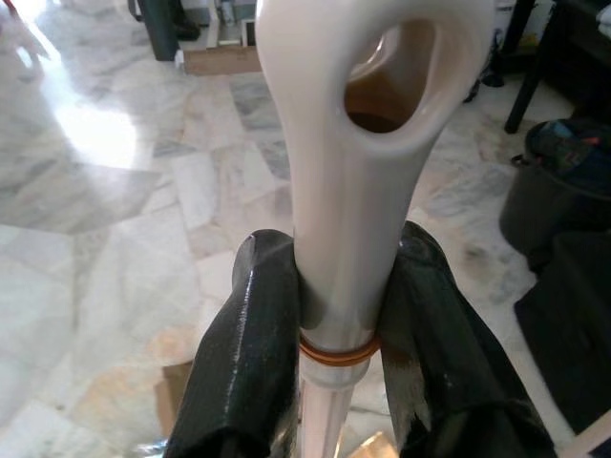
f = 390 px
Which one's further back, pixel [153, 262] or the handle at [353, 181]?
The farther one is pixel [153, 262].

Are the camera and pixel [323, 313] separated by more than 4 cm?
Yes.

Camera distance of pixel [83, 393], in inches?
Its depth is about 32.1 in.

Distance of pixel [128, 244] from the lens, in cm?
About 106.9 cm from the camera.

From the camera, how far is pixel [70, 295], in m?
The camera is 0.966 m from pixel [70, 295].

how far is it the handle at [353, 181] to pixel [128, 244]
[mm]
About 1130 mm.

